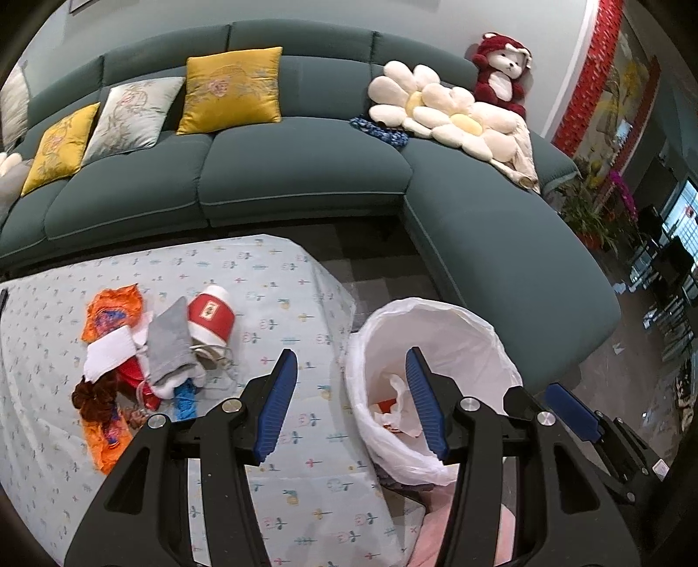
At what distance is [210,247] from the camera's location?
16.42 inches

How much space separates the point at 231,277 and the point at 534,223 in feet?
2.98

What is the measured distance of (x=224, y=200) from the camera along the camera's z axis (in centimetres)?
71.3

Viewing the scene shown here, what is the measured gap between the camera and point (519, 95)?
1156mm

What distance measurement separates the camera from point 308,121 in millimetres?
947

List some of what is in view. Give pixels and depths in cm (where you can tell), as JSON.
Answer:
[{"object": "patterned tablecloth", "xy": [279, 279], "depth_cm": 39.9}, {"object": "red plush bear", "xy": [501, 70]}, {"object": "teal sectional sofa", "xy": [305, 174], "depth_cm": 75.9}]

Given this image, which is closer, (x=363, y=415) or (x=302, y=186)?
(x=363, y=415)

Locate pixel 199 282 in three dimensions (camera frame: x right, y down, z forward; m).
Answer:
(-0.233, -0.001, 0.369)

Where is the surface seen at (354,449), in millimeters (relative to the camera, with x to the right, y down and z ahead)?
(5, 188, 263)

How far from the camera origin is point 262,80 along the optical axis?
811 millimetres

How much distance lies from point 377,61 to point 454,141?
607mm

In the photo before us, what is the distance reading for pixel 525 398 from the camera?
0.12 metres

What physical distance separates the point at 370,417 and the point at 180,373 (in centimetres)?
21.1

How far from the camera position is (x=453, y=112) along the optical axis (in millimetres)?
1077

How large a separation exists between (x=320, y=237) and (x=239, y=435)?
108.6cm

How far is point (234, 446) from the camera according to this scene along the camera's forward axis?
63mm

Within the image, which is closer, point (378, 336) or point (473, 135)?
point (378, 336)

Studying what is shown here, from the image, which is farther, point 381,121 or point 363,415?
point 381,121
